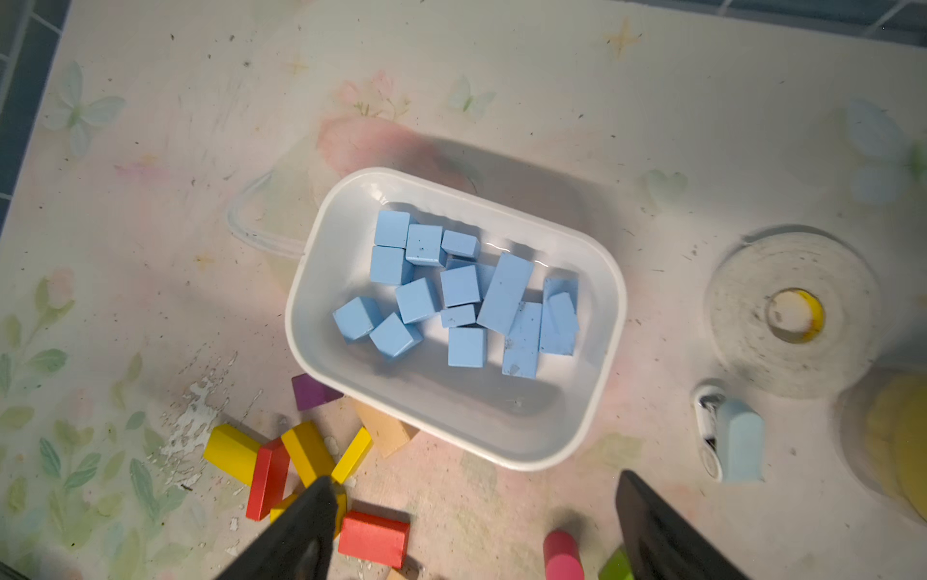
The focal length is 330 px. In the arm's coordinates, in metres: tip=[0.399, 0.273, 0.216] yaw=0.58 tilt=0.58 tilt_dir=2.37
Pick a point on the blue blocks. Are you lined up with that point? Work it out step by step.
Blue blocks: pixel (461, 286)
Spot straight below the gripper: (501, 383)
Offset right in the picture ≈ -0.034 m
Offset up in the picture ≈ 0.081 m
Picture right, in the arm's axes = (cos(yaw), sin(yaw)) = (cos(0.58), sin(0.58)) = (0.836, 0.548)
Picture up, in the arm's axes = (-sin(yaw), cos(yaw)) = (-0.548, 0.836)
Move = offset right × picture right + offset up × picture up = -0.034 × (0.836, 0.548) + 0.081 × (-0.548, 0.836) = (-0.073, 0.049) m
New position = tip + move = (0.399, 0.273) + (-0.073, 0.049) = (0.326, 0.322) m
Distance to move = √((-0.073)² + 0.049²) = 0.088 m
Lined up (within 0.02 m)? 0.088 ≥ 0.02, so no
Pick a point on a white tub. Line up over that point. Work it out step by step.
White tub: pixel (442, 401)
Spot straight below the gripper: (501, 383)
Offset right in the picture ≈ -0.053 m
Offset up in the picture ≈ -0.014 m
Picture right, in the arm's axes = (cos(yaw), sin(yaw)) = (cos(0.58), sin(0.58)) = (0.836, 0.548)
Picture up, in the arm's axes = (-sin(yaw), cos(yaw)) = (-0.548, 0.836)
Move = offset right × picture right + offset up × picture up = -0.053 × (0.836, 0.548) + (-0.014) × (-0.548, 0.836) = (-0.037, -0.041) m
New position = tip + move = (0.399, 0.273) + (-0.037, -0.041) = (0.362, 0.232) m
Distance to move = √((-0.037)² + (-0.041)²) = 0.055 m
Lined up before the move (within 0.02 m)? 0.055 ≥ 0.02, so no
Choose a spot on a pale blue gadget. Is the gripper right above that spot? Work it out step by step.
Pale blue gadget: pixel (736, 442)
Spot straight below the gripper: (501, 383)
Offset right in the picture ≈ 0.168 m
Offset up in the picture ≈ -0.029 m
Picture right, in the arm's axes = (cos(yaw), sin(yaw)) = (cos(0.58), sin(0.58)) = (0.836, 0.548)
Picture up, in the arm's axes = (-sin(yaw), cos(yaw)) = (-0.548, 0.836)
Move = offset right × picture right + offset up × picture up = 0.168 × (0.836, 0.548) + (-0.029) × (-0.548, 0.836) = (0.156, 0.068) m
New position = tip + move = (0.399, 0.273) + (0.156, 0.068) = (0.555, 0.341) m
Distance to move = √(0.156² + 0.068²) = 0.170 m
Lined up (within 0.02 m)? 0.170 ≥ 0.02, so no
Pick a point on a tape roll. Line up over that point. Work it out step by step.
Tape roll: pixel (796, 315)
Spot straight below the gripper: (501, 383)
Offset right in the picture ≈ 0.240 m
Offset up in the picture ≈ 0.058 m
Picture right, in the arm's axes = (cos(yaw), sin(yaw)) = (cos(0.58), sin(0.58)) = (0.836, 0.548)
Picture up, in the arm's axes = (-sin(yaw), cos(yaw)) = (-0.548, 0.836)
Move = offset right × picture right + offset up × picture up = 0.240 × (0.836, 0.548) + 0.058 × (-0.548, 0.836) = (0.169, 0.180) m
New position = tip + move = (0.399, 0.273) + (0.169, 0.180) = (0.568, 0.453) m
Distance to move = √(0.169² + 0.180²) = 0.247 m
Lined up before the move (within 0.02 m)? 0.247 ≥ 0.02, so no
